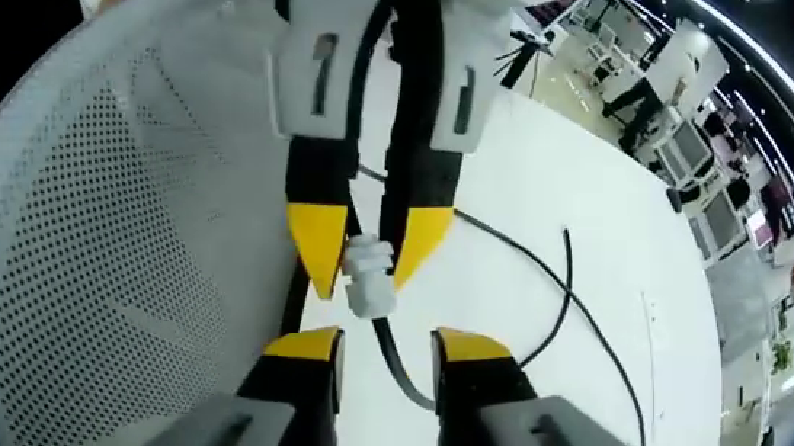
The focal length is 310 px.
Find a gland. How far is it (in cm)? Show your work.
Location: (370, 273)
Edges: (347, 278), (390, 275)
Apparent size = √((390 - 347)² + (278 - 275)²) = 43 px
Actual size ≈ 1.6 cm
Depth = focal length · actual size / apparent size = 310 · 1.6 / 43 = 11.5 cm
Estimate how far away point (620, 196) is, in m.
0.562
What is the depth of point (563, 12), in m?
0.446
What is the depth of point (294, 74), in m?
0.083
